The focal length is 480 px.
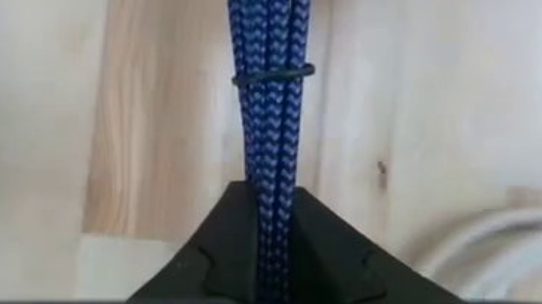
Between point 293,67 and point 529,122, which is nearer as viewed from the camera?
point 293,67

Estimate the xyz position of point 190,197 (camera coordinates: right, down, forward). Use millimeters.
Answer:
(-27, 15, 164)

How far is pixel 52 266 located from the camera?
152 millimetres

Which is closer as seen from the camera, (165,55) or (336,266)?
(336,266)

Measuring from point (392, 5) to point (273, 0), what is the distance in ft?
0.343

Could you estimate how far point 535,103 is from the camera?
19.7cm

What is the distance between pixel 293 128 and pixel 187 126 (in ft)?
0.251

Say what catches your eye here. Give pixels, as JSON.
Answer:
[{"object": "bundled blue braided USB cable", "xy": [265, 76]}]

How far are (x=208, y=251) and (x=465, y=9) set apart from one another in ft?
0.519

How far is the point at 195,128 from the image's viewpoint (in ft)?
0.537

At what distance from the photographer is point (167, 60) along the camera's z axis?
16.1 centimetres

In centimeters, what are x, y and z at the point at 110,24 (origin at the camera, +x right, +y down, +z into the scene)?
(-5.4, -4.3, 15.6)

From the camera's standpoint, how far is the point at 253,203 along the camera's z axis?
0.301ft

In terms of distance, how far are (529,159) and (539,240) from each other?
0.100 ft

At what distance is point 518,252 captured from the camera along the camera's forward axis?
19.5cm

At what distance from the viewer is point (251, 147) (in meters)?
0.094

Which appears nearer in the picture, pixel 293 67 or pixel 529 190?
pixel 293 67

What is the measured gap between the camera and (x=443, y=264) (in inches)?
7.40
